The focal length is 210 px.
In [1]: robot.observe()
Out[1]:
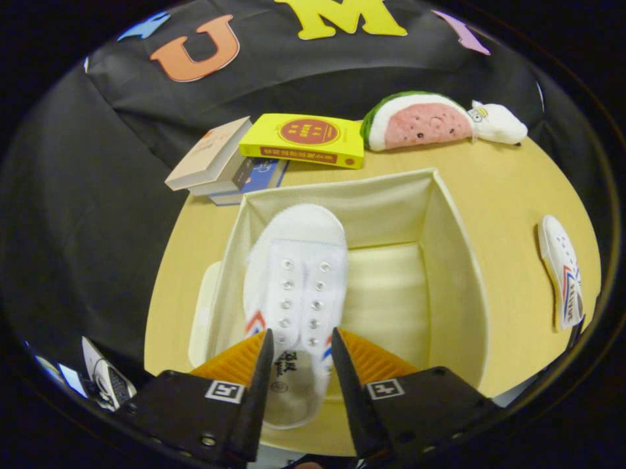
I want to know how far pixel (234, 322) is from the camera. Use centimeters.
15.7 centimetres
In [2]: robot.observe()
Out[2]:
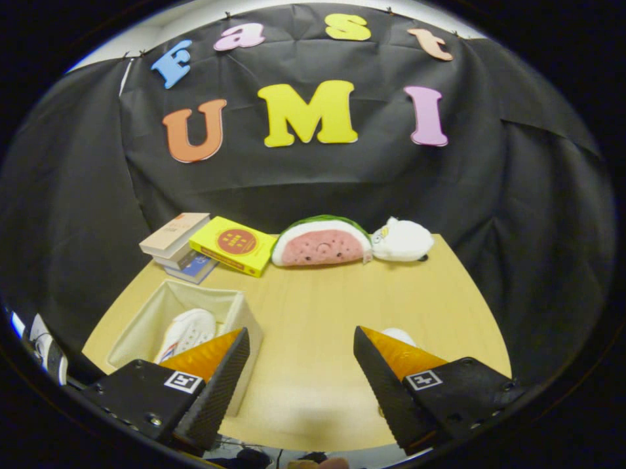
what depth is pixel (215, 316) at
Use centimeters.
38.8 centimetres
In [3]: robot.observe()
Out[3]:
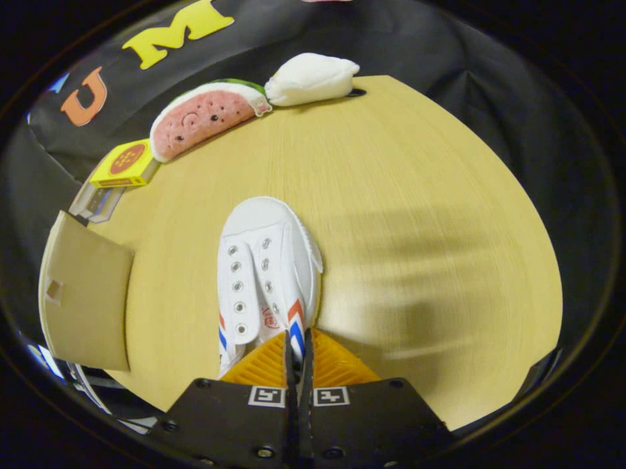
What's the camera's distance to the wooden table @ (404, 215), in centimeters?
18.5 centimetres
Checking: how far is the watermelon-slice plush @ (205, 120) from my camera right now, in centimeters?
31.9 centimetres
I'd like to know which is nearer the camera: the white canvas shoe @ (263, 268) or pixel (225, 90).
the white canvas shoe @ (263, 268)
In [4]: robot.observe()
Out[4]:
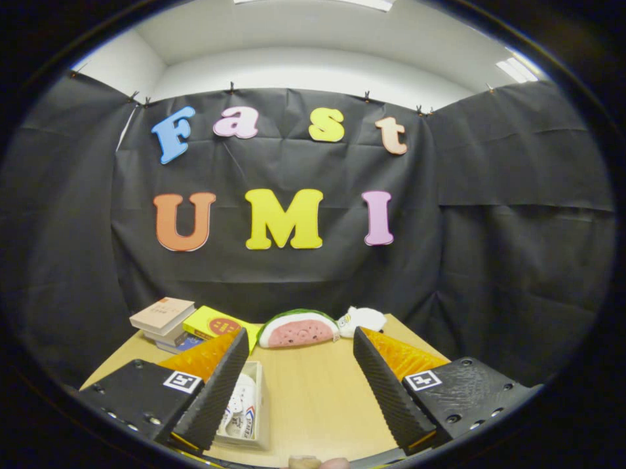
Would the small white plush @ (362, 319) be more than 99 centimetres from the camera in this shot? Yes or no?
no
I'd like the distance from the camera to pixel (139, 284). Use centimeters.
80.3 centimetres
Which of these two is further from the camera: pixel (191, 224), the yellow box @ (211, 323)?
pixel (191, 224)
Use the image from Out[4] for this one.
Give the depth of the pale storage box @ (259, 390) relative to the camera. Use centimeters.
29.1 centimetres
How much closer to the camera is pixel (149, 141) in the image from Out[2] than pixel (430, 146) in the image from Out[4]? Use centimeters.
37.1 centimetres
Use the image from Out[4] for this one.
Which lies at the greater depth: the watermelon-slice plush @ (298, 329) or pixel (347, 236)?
pixel (347, 236)
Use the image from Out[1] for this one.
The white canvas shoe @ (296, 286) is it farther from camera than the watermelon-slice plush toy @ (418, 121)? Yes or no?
no
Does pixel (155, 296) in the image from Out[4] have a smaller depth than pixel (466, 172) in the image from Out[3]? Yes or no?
no
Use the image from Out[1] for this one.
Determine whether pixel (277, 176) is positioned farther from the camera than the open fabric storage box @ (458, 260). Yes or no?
yes
